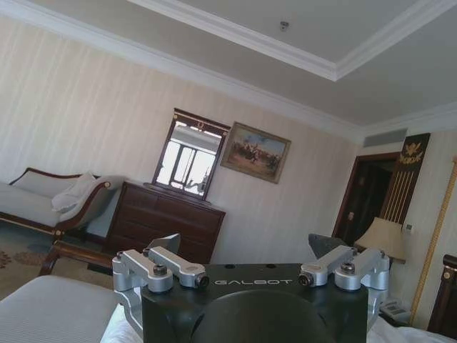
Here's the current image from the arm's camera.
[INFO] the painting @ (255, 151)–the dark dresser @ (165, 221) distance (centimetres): 146
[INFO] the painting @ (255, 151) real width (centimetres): 81
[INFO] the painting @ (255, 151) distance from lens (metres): 3.71
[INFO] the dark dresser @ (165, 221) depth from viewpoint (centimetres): 310
